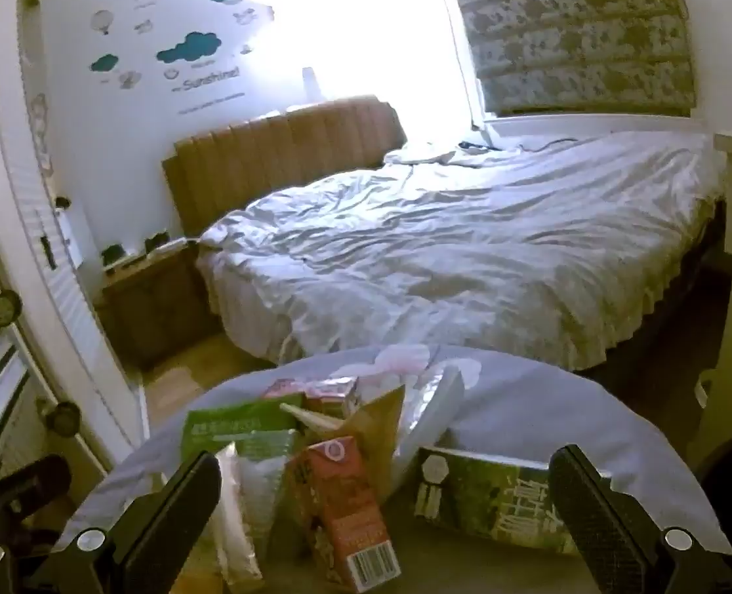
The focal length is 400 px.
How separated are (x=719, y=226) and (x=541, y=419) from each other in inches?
57.34

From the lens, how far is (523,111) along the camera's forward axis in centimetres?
192.0

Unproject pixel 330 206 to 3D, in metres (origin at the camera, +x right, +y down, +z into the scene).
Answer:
(-0.192, -0.487, 2.151)

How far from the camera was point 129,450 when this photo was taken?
1.095 metres

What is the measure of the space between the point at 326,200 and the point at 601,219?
5.137 feet

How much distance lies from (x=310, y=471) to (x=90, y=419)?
984 mm

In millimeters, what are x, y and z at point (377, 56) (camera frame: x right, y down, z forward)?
(67, -1777, 2614)

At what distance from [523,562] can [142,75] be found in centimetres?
272.8

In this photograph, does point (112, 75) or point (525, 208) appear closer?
point (525, 208)

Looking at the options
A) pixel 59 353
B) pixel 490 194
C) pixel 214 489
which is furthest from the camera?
pixel 490 194

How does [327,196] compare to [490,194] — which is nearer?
[490,194]

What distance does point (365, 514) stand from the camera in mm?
195

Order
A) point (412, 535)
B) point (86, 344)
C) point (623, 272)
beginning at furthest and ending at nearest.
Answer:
point (86, 344) → point (623, 272) → point (412, 535)

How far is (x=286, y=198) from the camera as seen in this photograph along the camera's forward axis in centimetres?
213.1

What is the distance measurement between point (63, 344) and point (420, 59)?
2.518m

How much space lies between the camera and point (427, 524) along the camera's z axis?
24.4cm

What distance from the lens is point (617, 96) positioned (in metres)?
1.411

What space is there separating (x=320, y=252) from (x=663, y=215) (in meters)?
1.094

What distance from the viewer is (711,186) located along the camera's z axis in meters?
0.920

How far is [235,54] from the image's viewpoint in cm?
218.9

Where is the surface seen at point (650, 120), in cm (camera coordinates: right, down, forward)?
(118.8, -79.9, 130.3)

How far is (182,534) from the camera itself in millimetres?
77
